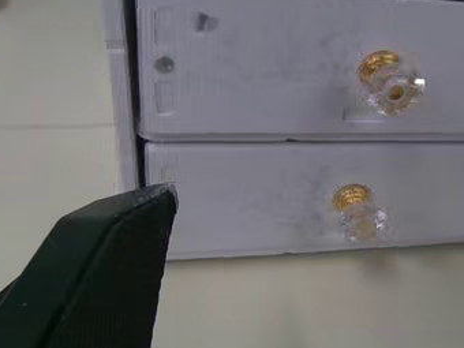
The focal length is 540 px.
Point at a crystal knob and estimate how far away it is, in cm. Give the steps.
Position in the image: (395, 85)
Edge pixels: (364, 58), (411, 104)
Apparent span = sqrt((411 - 364)^2 + (104 - 58)^2) = 66 px
Physical span ≈ 2.1 cm
Distance = focal length * physical span / apparent span = 540 * 2.1 / 66 = 17.2 cm
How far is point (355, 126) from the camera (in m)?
0.187
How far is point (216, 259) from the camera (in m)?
0.223
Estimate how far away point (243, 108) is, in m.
0.175
